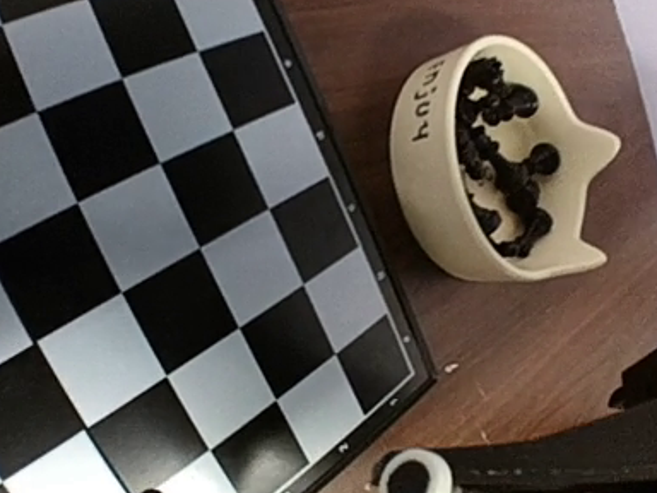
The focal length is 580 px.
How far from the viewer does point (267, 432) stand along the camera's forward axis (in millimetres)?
204

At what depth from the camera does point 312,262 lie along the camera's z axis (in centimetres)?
22.1

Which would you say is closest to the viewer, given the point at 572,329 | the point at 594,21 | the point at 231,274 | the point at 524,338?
the point at 231,274

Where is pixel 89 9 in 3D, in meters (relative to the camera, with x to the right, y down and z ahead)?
(-0.080, -0.079, 0.171)

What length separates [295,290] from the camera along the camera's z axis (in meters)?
0.215

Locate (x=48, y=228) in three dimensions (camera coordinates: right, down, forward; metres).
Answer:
(-0.085, -0.005, 0.161)

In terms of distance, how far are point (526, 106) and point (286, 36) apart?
159mm

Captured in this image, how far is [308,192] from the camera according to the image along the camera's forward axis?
222mm

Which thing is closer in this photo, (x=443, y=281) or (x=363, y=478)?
(x=363, y=478)

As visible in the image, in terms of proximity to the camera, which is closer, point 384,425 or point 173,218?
point 173,218

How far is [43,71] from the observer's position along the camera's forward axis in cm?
16.1

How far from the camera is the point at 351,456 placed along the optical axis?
8.95 inches

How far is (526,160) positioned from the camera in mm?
315

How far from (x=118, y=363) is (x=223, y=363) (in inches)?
1.49

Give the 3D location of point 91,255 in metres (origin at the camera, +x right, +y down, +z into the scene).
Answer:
(-0.074, 0.003, 0.169)

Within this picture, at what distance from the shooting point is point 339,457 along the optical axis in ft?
0.733

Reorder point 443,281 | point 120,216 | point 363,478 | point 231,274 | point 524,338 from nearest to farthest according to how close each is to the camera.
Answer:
1. point 120,216
2. point 231,274
3. point 363,478
4. point 443,281
5. point 524,338

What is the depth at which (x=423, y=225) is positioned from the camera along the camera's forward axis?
27.0 centimetres

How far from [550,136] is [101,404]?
0.280 metres

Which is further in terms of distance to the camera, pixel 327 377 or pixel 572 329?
pixel 572 329

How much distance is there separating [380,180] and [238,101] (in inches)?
3.49

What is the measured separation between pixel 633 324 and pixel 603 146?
0.209 meters

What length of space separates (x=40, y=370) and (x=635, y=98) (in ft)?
1.741
